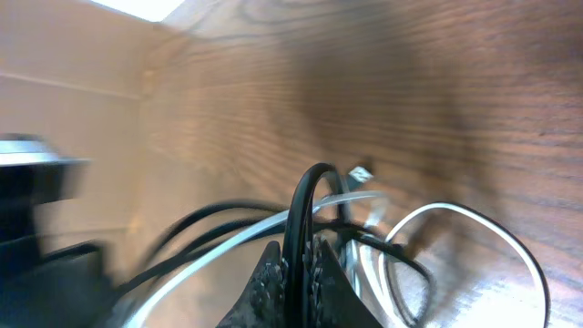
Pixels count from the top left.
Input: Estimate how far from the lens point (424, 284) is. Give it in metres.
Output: Depth: 0.202 m.
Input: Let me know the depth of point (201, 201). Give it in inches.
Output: Estimated at 19.8 in.
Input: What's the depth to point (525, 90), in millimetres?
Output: Looks like 165 mm.
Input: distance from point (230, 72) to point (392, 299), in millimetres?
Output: I get 369 mm.
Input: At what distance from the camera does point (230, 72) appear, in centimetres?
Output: Point (230, 72) sits about 44.7 cm away.
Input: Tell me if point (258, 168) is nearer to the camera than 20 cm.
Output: no
